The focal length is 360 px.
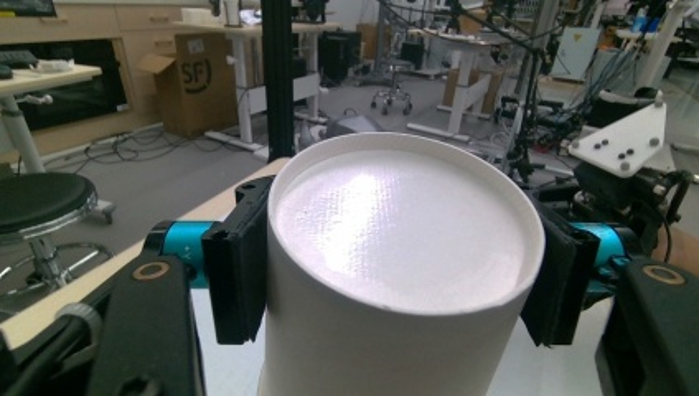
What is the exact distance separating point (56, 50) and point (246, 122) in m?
1.13

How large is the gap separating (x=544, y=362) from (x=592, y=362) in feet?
0.16

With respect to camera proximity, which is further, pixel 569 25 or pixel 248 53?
pixel 569 25

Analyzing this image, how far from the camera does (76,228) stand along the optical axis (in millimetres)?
1521

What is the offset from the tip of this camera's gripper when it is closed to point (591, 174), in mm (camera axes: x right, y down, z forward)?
(181, -26, 167)

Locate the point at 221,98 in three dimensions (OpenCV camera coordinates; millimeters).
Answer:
(-910, -708, 2537)

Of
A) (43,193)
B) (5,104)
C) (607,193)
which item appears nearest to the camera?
(607,193)

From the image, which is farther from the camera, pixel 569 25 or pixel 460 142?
pixel 569 25

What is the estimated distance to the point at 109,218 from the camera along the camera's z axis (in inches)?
61.64

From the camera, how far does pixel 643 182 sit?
0.830ft

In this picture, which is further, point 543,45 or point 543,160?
point 543,160

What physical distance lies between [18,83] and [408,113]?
2.64 m

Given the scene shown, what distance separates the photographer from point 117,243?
144.8 centimetres

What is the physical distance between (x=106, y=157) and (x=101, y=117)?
1.261ft

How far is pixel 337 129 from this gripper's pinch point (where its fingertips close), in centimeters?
204.2

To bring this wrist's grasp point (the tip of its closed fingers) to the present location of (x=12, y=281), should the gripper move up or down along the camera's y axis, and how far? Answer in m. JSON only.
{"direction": "down", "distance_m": 0.268}

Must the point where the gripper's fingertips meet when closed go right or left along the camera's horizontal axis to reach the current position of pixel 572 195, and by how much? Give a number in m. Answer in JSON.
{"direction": "right", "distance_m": 0.188}

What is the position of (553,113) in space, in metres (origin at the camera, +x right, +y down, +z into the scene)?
(1.673, -0.697, 2.927)

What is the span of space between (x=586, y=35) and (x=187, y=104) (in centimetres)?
417.8

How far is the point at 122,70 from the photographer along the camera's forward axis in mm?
2361

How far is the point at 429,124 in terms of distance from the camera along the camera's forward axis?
9.763 ft

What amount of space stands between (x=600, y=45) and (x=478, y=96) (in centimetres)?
236.9

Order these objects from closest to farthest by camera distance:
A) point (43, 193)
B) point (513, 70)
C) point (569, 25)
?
point (43, 193), point (513, 70), point (569, 25)

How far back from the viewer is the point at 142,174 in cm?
198.0

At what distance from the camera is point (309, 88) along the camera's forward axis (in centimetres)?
262.9

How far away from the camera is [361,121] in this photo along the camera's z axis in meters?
2.12

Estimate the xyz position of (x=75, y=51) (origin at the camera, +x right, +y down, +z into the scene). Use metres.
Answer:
(-1.644, -0.873, 2.123)
